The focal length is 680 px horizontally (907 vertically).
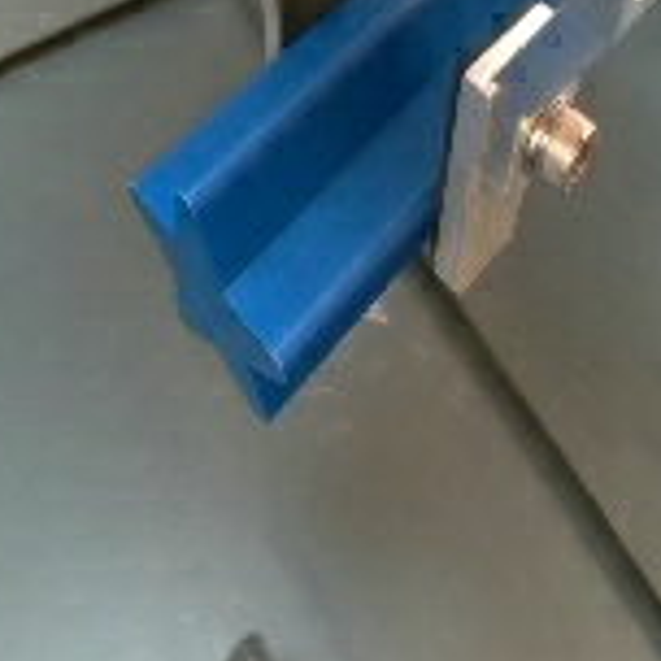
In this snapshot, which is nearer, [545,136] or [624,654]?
[545,136]

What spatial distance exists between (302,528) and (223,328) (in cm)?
12.9

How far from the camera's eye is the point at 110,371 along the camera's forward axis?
26.4 cm

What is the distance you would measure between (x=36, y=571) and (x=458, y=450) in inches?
5.97

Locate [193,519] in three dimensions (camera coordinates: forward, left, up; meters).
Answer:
(0.242, 0.048, -0.050)

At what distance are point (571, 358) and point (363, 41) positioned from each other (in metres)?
0.152

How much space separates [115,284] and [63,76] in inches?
4.04

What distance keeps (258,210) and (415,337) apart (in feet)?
0.546

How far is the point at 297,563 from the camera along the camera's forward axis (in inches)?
9.32

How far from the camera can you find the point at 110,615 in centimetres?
22.7

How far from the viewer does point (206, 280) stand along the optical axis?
0.392ft

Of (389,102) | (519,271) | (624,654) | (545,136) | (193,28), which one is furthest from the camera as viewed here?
(193,28)

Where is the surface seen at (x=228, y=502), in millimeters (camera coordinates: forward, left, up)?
(245, 36, -46)

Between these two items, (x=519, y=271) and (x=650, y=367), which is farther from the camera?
(x=519, y=271)

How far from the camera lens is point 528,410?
0.869 feet

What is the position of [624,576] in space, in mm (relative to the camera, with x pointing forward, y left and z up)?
(239, -103, -65)

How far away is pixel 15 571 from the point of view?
231 millimetres

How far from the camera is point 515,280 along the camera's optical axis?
260 millimetres

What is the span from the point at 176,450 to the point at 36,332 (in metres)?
0.070

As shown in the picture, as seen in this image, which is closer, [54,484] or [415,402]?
[54,484]

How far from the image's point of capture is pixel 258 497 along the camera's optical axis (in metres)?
0.246

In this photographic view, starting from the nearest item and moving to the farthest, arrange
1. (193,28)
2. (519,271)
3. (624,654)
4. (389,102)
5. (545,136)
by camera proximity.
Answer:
(545,136) < (389,102) < (624,654) < (519,271) < (193,28)

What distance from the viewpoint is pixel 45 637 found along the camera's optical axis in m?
0.223
